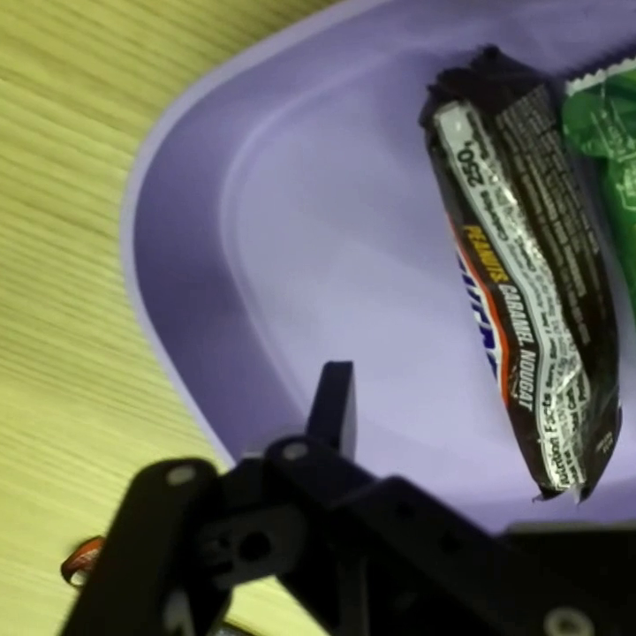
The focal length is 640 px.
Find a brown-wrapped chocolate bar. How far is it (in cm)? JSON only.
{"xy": [533, 272], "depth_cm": 15.2}
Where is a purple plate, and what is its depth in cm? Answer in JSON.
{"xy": [290, 266], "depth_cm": 19.6}
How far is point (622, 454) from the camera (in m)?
0.22
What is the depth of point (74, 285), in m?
0.21
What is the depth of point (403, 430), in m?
0.22
